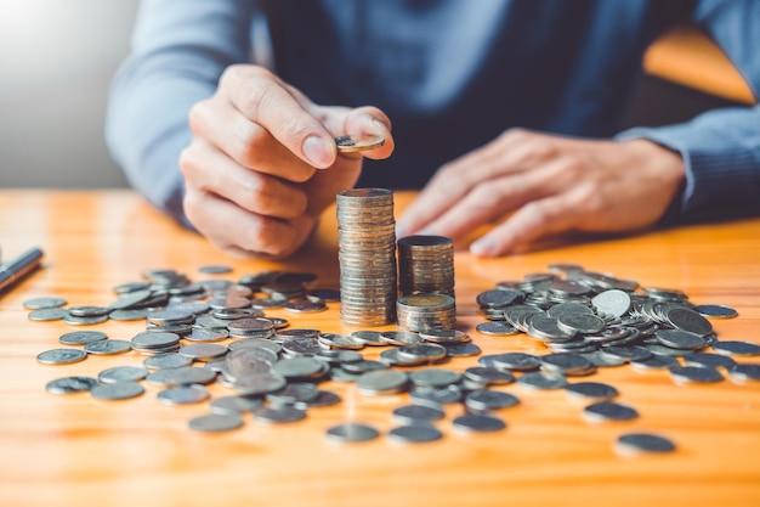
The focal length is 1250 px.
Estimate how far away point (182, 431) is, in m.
0.53
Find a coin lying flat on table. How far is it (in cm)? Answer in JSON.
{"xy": [642, 444], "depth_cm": 50.3}
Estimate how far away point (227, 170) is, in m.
0.75
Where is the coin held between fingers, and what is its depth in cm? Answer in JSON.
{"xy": [358, 142], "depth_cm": 68.5}
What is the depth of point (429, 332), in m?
0.63
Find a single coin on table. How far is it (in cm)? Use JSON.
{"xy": [351, 433], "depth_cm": 51.8}
